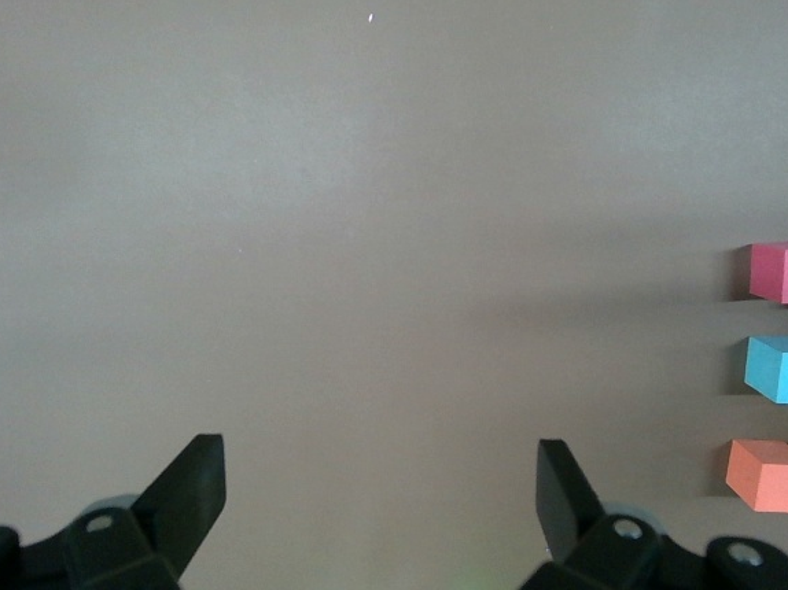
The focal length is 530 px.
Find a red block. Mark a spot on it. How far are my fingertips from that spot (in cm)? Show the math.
Where the fingertips would meet: pixel (381, 467), depth ≈ 16.4 cm
Red block: pixel (772, 476), depth ≈ 59.8 cm
Forward = object depth - fingertip depth = 59.8 - 16.4 = 43.4 cm
Right of the fingertips ≈ 41.6 cm
Down from the fingertips ≈ 17.7 cm
Total distance = √(forward² + right² + down²) = √(43.4² + 41.6² + 17.7²) = 62.7 cm
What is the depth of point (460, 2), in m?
0.583
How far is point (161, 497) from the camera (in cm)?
12.0
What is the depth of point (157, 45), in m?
0.601
